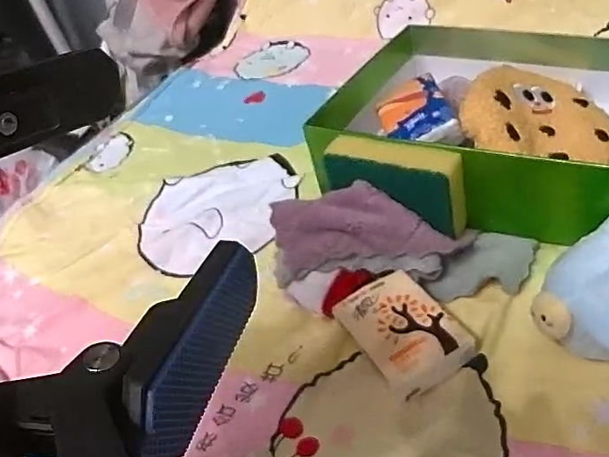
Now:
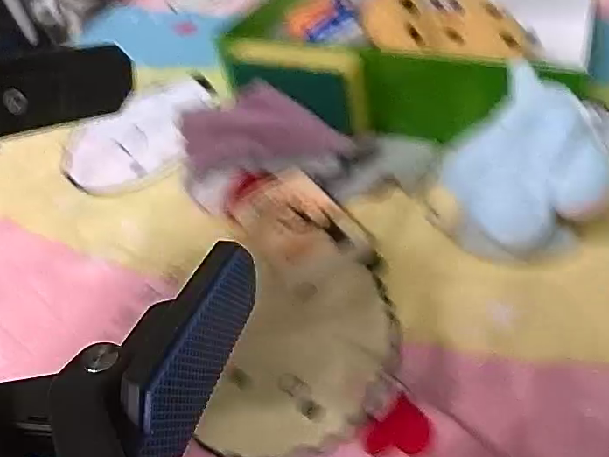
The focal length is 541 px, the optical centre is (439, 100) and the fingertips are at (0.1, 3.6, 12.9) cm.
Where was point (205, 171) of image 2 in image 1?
[300, 268]
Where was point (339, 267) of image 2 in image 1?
[447, 370]
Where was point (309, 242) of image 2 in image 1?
[415, 345]
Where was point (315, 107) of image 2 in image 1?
[411, 204]
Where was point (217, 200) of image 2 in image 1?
[315, 299]
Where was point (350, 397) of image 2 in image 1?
out of view
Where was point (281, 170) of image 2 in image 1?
[381, 270]
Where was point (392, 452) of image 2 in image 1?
out of view
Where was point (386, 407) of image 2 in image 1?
out of view
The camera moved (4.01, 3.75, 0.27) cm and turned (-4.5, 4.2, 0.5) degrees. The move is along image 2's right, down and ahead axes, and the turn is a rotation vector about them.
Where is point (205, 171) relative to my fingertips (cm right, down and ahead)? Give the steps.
Same point in image 1: (300, 268)
Lens distortion: too large to triangulate
Estimated depth ≈ 32.6 cm
Right of the camera ≈ -15.2 cm
Down from the camera ≈ 4.6 cm
From the fingertips = (right, down, depth) − fingertips = (-15.2, 4.6, 32.6) − (0.1, 3.6, 12.9) = (-15.3, 1.0, 19.7) cm
Would the fingertips close on that exact spot? no
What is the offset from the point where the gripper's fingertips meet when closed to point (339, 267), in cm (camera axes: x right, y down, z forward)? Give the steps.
Same point in image 1: (447, 370)
Lens distortion: too large to triangulate
Estimated depth ≈ 28.4 cm
Right of the camera ≈ -5.5 cm
Down from the camera ≈ 9.1 cm
From the fingertips = (right, down, depth) − fingertips = (-5.5, 9.1, 28.4) − (0.1, 3.6, 12.9) = (-5.6, 5.5, 15.5) cm
Would the fingertips close on that exact spot? no
